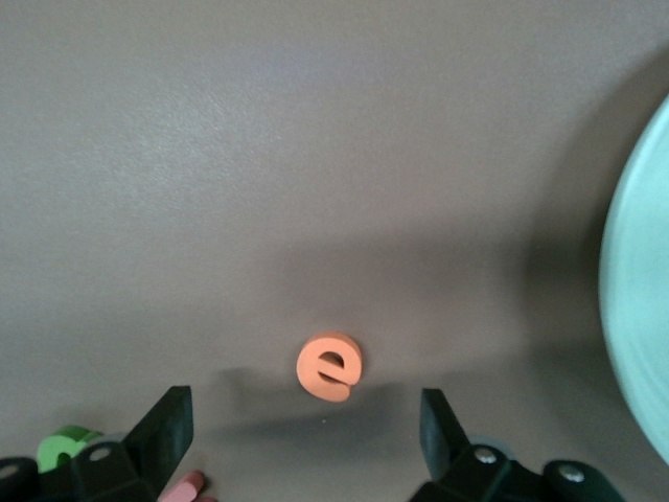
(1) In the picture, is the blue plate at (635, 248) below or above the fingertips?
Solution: above
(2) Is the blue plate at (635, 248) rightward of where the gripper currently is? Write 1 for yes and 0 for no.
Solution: 1
